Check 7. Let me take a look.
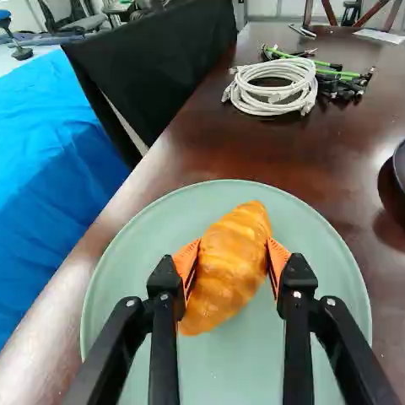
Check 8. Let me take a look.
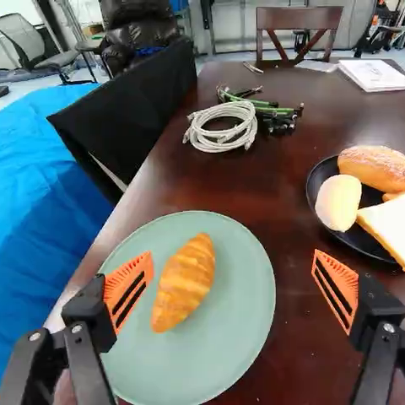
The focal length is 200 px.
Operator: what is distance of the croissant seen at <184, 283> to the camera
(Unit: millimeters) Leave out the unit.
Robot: 254
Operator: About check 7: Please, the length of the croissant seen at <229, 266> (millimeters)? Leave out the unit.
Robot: 109
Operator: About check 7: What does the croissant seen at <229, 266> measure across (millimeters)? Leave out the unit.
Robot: 58
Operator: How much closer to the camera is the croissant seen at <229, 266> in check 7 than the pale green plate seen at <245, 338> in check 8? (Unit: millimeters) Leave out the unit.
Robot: 88
